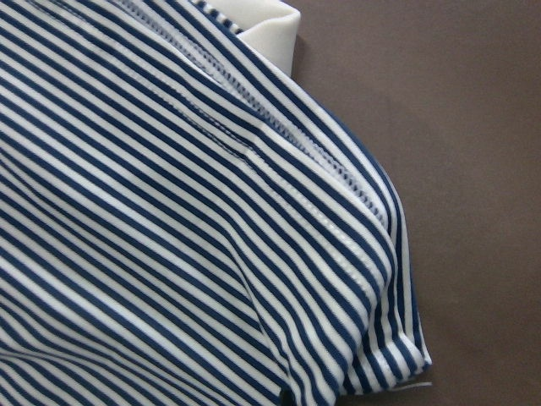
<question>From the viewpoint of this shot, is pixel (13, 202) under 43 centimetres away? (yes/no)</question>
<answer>yes</answer>
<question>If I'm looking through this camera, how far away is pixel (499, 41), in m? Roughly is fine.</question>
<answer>0.18 metres</answer>
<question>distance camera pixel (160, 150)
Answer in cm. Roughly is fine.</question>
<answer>17 centimetres</answer>
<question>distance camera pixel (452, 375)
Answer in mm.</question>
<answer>169 millimetres</answer>
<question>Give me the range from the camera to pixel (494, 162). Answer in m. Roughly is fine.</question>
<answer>0.17 metres</answer>
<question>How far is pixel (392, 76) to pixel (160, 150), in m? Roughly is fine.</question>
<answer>0.11 metres</answer>
